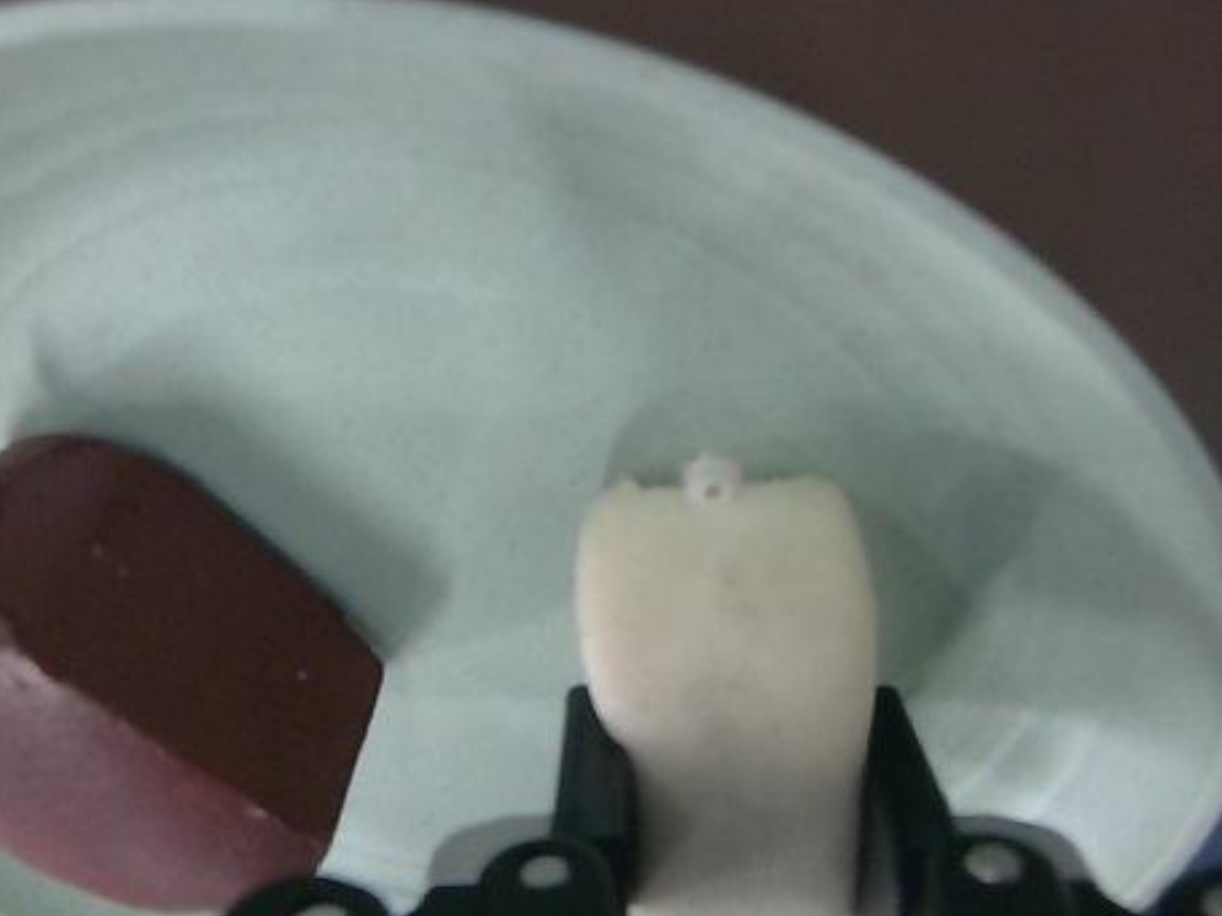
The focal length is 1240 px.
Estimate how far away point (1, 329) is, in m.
0.150
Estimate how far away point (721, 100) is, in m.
0.097
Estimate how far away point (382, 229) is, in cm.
13.6
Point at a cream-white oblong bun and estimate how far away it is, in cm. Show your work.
Position in the image: (721, 611)
Edges: (594, 702), (871, 702)
Size in the image = 871 - 594 = 277 px
Actual size ~ 3.1 cm
Depth = focal length * actual size / size in the image = 1240 * 3.1 / 277 = 13.9 cm
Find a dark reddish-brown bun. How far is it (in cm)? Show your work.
Position in the image: (116, 651)
Edges: (39, 868), (207, 493)
Size in the image = sqrt((207 - 39)**2 + (868 - 493)**2) = 411 px
Actual size ~ 5.1 cm
Depth = focal length * actual size / size in the image = 1240 * 5.1 / 411 = 15.4 cm
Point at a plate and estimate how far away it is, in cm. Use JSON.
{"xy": [441, 208], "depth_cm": 13.3}
